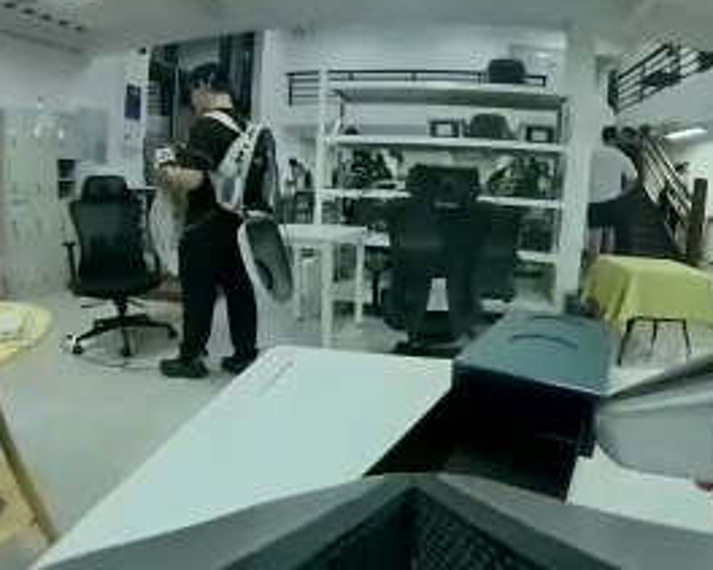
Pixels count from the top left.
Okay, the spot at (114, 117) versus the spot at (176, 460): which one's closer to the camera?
Pretty sure it's the spot at (176, 460).
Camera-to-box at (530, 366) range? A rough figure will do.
Around 0.4 m.
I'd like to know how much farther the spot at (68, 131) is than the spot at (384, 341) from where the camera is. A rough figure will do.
1.0 m.
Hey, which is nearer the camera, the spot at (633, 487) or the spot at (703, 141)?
The spot at (633, 487) is the nearer one.
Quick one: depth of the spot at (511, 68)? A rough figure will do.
2.7 m from the camera.
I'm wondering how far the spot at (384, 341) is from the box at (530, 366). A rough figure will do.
It's about 2.4 m.
